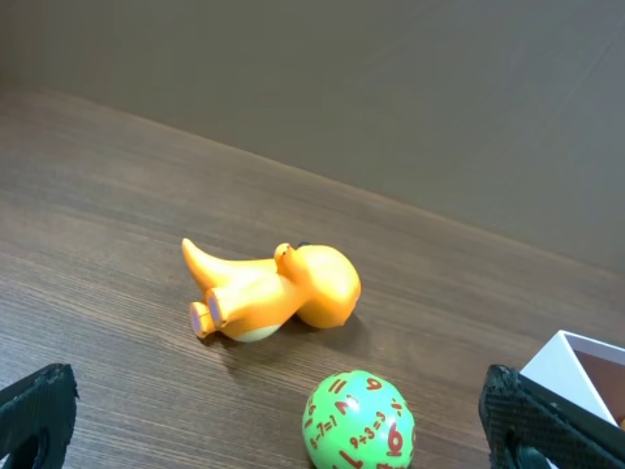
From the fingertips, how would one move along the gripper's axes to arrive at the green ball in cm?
4.2 cm to the right, 12.1 cm down and 8.3 cm forward, gripper frame.
